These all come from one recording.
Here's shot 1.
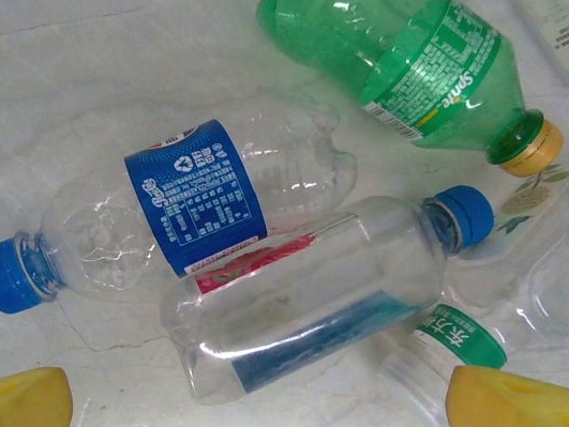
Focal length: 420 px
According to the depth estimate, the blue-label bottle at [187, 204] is 15.4 cm from the camera.
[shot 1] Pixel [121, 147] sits 20.4 cm from the camera.
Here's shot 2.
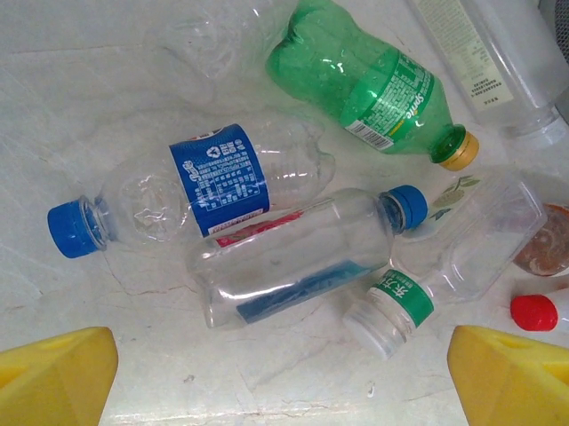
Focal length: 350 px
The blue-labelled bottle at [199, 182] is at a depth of 17.7 cm.
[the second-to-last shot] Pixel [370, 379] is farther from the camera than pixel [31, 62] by 3.7 cm.
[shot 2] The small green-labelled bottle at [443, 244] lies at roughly 23.0 cm from the camera.
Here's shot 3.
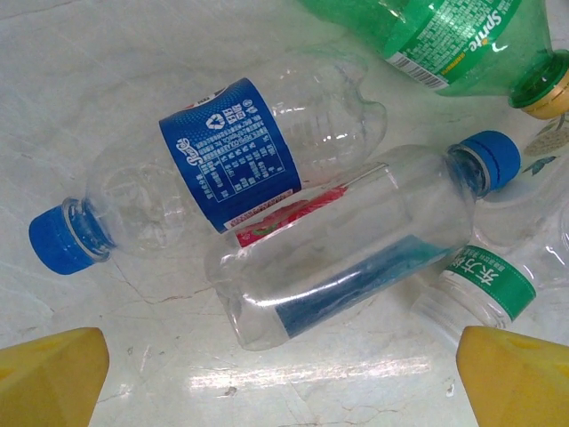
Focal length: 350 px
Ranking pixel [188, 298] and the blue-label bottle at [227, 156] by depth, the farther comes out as pixel [188, 298].
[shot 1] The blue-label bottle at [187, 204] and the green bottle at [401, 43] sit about 11.3 cm from each other.
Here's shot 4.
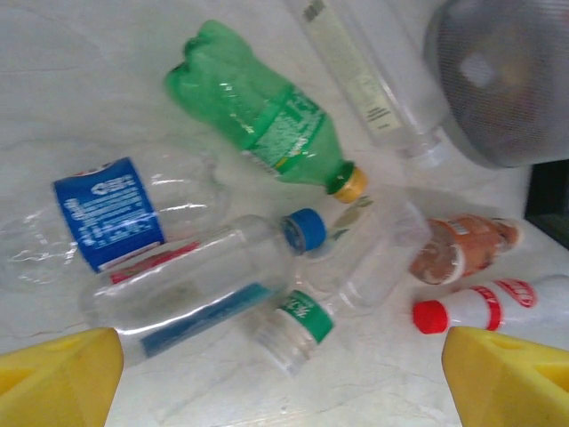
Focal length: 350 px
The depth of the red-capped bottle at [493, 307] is 32.7 cm.
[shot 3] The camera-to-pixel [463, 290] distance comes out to 17.1 cm.
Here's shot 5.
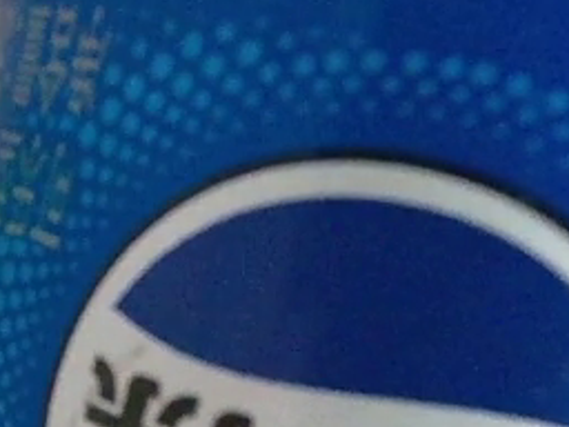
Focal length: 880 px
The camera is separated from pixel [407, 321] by 5.1 cm.
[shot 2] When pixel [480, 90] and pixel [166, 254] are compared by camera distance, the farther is pixel [480, 90].
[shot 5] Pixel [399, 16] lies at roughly 5.2 cm from the camera.
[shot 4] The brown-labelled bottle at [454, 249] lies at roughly 28.2 cm from the camera.
